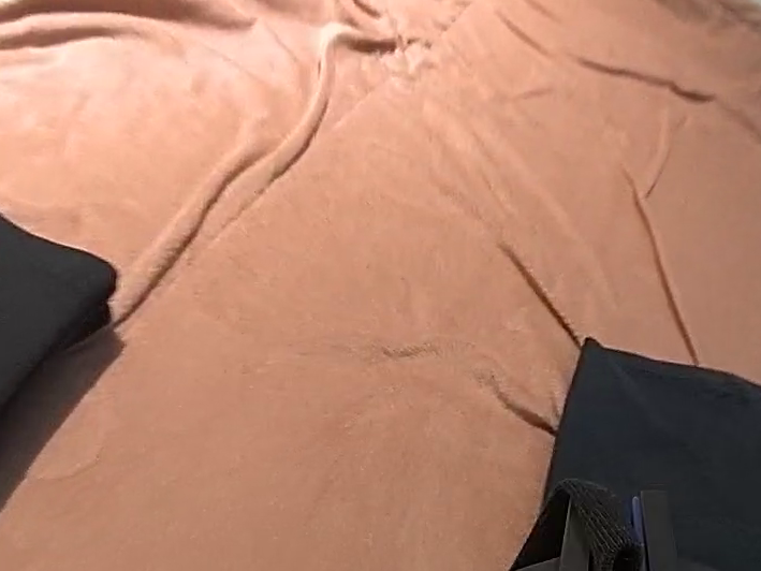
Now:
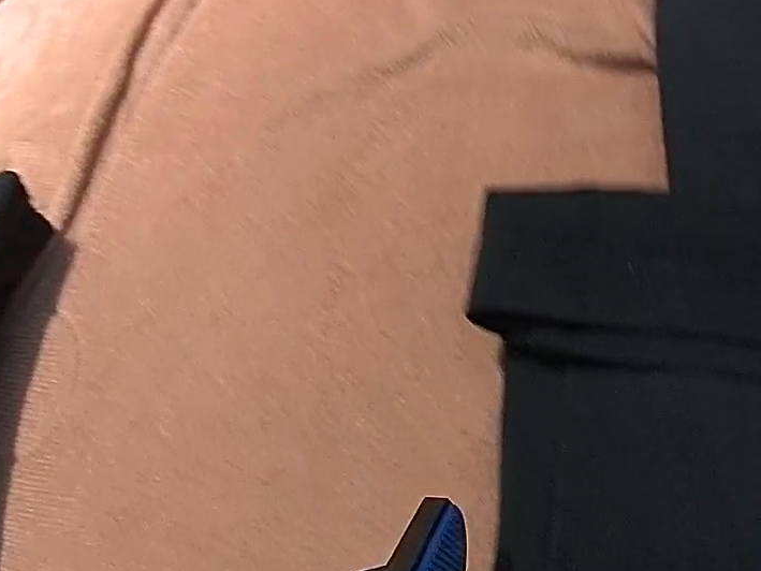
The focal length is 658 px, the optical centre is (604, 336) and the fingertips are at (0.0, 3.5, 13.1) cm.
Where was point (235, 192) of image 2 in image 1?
[263, 384]
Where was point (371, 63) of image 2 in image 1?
[379, 339]
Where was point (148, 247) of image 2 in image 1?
[187, 385]
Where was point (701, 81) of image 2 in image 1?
[576, 448]
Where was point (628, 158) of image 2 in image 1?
[517, 486]
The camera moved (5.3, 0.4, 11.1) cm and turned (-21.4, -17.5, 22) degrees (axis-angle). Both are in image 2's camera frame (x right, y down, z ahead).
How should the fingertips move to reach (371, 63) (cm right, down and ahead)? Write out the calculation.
In image 1: (379, 339)
Lens distortion: too large to triangulate
Depth by eye ≈ 21.3 cm
Right of the camera ≈ -8.4 cm
Down from the camera ≈ -9.9 cm
Offset = (right, down, depth) − fingertips = (-8.4, -9.9, 21.3) − (0.0, 3.5, 13.1) = (-8.4, -13.4, 8.2) cm
Between the fingers? no
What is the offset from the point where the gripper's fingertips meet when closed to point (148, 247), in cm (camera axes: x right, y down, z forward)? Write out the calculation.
In image 1: (187, 385)
Lens distortion: too large to triangulate
Depth by eye ≈ 18.1 cm
Right of the camera ≈ -15.3 cm
Down from the camera ≈ -3.0 cm
Offset = (right, down, depth) − fingertips = (-15.3, -3.0, 18.1) − (0.0, 3.5, 13.1) = (-15.3, -6.5, 5.0) cm
Between the fingers? no
